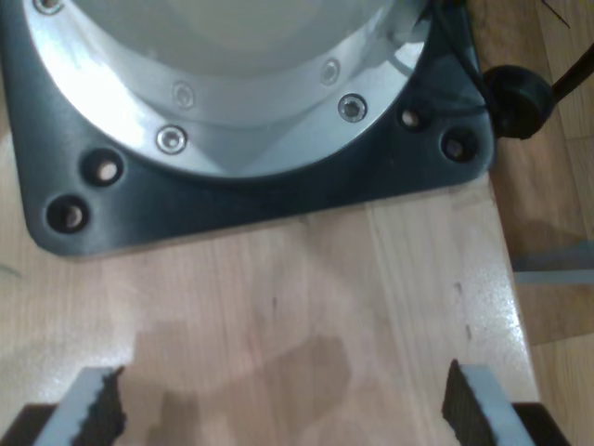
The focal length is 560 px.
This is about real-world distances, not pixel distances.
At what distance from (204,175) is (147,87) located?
0.045m

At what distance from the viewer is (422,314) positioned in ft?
0.607

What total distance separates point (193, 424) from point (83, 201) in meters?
0.076

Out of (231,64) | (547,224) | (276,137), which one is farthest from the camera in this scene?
(547,224)

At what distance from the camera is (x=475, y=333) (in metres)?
0.186

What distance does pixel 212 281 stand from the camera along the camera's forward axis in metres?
0.180

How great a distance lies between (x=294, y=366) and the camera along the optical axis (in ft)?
0.590

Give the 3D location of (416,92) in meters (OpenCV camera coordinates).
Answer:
(0.035, -0.040, 0.169)

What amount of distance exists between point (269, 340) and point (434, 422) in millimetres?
59

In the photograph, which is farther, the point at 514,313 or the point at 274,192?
the point at 514,313

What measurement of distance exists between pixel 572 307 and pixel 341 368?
0.921 meters

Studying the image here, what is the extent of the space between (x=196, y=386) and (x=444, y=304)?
0.084m

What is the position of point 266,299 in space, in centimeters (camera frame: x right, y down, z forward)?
(-1.0, 2.3, 18.1)

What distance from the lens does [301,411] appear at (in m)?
0.179

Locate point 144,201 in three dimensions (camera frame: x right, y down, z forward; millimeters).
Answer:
(-47, -8, 175)

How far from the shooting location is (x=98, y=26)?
3.66 inches

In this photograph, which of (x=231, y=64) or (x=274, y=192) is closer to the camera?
(x=231, y=64)

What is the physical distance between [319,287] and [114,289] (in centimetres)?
6.4

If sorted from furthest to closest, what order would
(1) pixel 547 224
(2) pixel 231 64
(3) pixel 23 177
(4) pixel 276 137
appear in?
(1) pixel 547 224, (3) pixel 23 177, (4) pixel 276 137, (2) pixel 231 64

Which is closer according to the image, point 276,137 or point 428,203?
point 276,137

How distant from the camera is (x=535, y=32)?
3.488 feet

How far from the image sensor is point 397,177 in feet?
0.605

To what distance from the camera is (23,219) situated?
0.176 m
